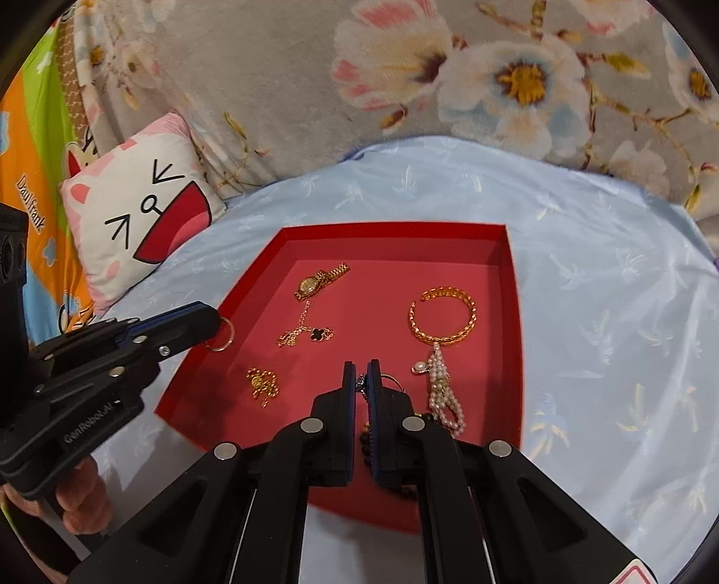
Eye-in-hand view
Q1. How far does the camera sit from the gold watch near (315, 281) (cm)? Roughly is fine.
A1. Along the camera's viewing axis, the gold watch near (315, 281) is 28 cm out.

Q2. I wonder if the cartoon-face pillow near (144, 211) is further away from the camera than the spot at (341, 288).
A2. Yep

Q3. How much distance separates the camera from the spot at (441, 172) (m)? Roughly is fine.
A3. The spot at (441, 172) appears at a camera distance of 0.32 m.

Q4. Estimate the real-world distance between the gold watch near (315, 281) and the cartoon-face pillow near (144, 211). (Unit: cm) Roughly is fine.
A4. The Euclidean distance from the gold watch near (315, 281) to the cartoon-face pillow near (144, 211) measures 41 cm.

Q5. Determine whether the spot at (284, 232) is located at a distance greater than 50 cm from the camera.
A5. Nope

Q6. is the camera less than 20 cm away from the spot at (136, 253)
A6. Nope

